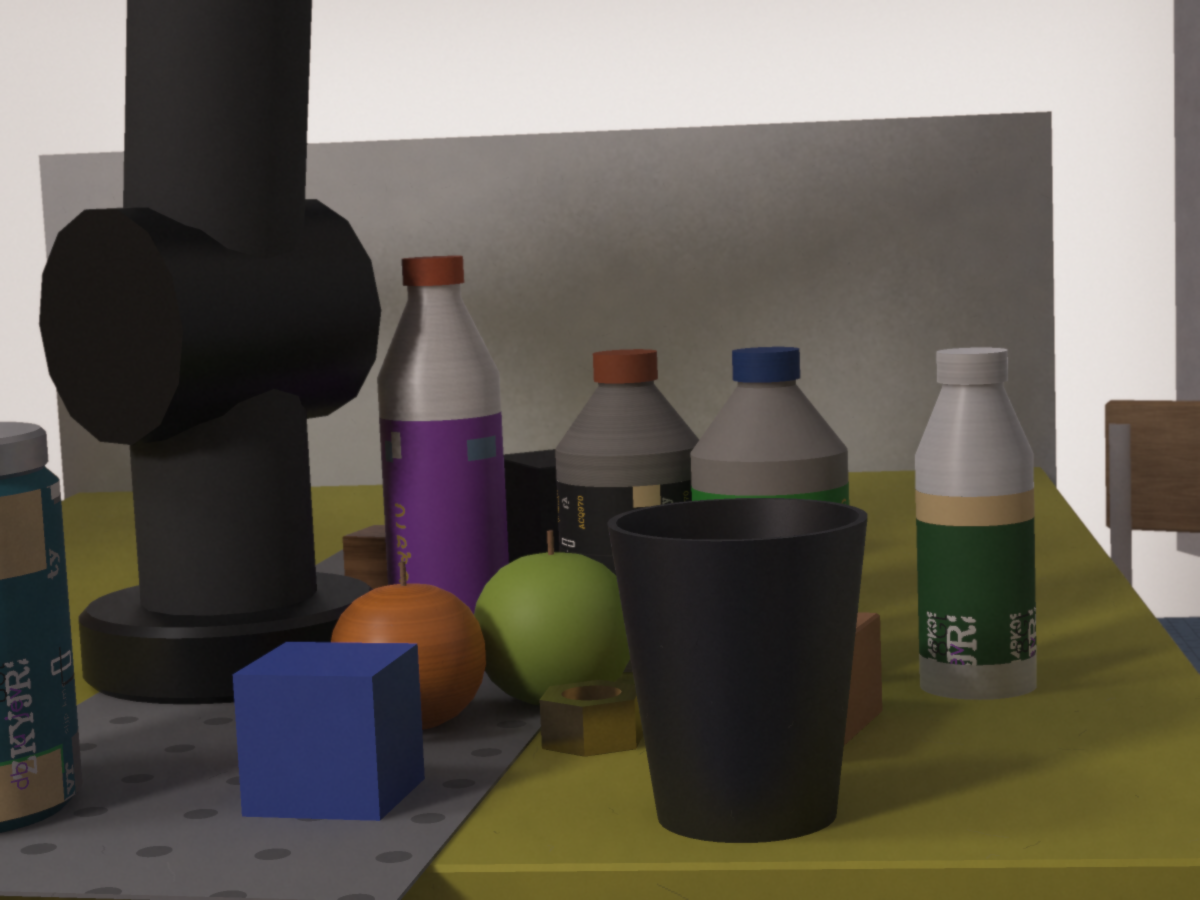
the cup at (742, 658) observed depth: 711 mm.
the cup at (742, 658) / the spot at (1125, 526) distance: 2183 mm.
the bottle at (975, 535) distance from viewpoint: 898 mm.
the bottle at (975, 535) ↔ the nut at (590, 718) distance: 185 mm.
